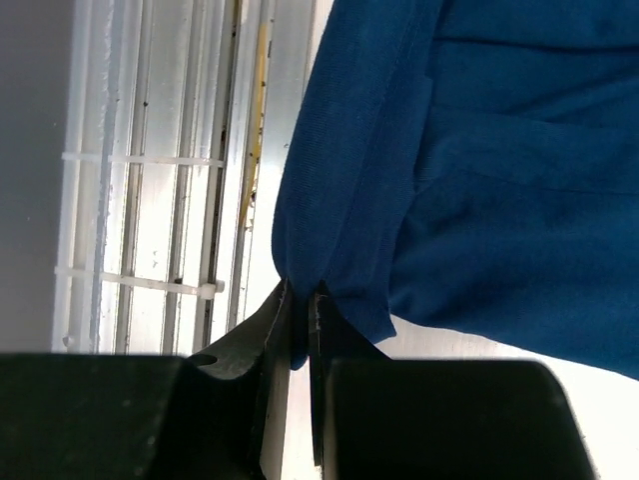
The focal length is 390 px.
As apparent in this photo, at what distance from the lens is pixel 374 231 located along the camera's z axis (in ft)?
0.571

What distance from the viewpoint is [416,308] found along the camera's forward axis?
18.0 cm

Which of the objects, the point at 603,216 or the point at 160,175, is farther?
the point at 160,175

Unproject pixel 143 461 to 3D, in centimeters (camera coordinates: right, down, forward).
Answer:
(-1.6, 1.9, 3.4)

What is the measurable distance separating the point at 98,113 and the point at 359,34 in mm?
159

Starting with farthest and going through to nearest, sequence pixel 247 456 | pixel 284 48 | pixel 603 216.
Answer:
pixel 284 48
pixel 603 216
pixel 247 456

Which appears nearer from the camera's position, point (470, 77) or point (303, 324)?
point (303, 324)

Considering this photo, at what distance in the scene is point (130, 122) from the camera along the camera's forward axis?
21.3 centimetres

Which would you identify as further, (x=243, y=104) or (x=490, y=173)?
(x=243, y=104)

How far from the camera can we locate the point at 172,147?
0.210 m

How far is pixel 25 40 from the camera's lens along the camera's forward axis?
222 mm

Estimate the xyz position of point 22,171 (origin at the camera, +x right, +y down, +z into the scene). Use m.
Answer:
(-0.174, -0.044, 0.226)

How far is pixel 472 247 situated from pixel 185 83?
0.168 m

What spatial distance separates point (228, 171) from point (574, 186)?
16.7cm

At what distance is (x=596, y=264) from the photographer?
16.1cm

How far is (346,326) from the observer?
0.327ft

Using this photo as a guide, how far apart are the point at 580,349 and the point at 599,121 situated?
9.6cm

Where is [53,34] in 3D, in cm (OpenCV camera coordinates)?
(-15.0, -11.9, 21.8)

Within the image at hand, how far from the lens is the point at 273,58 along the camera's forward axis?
20.9 cm

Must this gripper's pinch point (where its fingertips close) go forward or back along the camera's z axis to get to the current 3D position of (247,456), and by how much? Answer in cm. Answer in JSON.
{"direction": "back", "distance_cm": 7.7}

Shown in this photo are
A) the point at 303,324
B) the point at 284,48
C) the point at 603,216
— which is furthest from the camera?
the point at 284,48

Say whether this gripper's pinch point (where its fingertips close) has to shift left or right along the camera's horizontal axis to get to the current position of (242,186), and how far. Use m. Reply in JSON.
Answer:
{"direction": "left", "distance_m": 0.036}

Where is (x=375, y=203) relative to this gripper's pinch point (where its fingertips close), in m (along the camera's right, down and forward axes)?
(0.031, -0.035, 0.023)

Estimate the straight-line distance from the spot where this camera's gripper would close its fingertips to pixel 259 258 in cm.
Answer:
6.8

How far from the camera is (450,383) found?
3.3 cm

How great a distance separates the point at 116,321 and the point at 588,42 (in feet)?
0.862

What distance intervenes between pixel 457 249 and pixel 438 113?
0.060 metres
